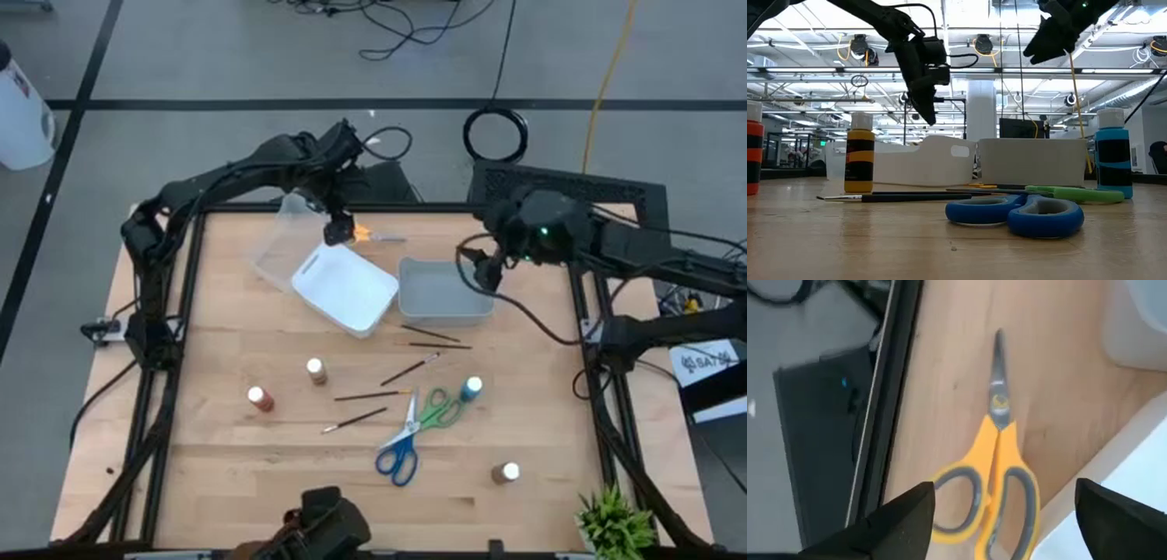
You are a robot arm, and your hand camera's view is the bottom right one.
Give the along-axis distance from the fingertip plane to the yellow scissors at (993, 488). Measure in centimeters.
Looks like 4.9 centimeters.
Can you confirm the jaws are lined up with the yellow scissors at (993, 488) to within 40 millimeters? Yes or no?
yes
